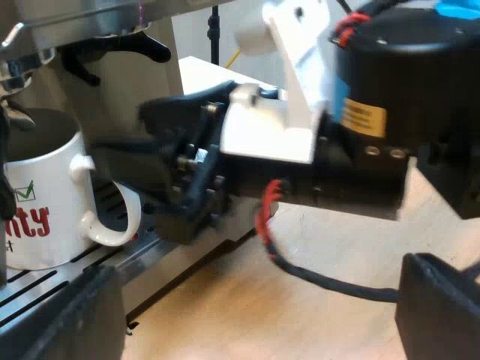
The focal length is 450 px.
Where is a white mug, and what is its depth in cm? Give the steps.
Pixel: (55, 224)
Edge pixels: (73, 120), (73, 257)
Span in the image = 257 - 120 = 137 px
Actual span ≈ 10.2 cm
Depth = focal length * actual span / span in the image = 450 * 10.2 / 137 = 33.5 cm
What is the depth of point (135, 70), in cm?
42.6
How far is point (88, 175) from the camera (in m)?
0.325
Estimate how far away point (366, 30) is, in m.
0.206
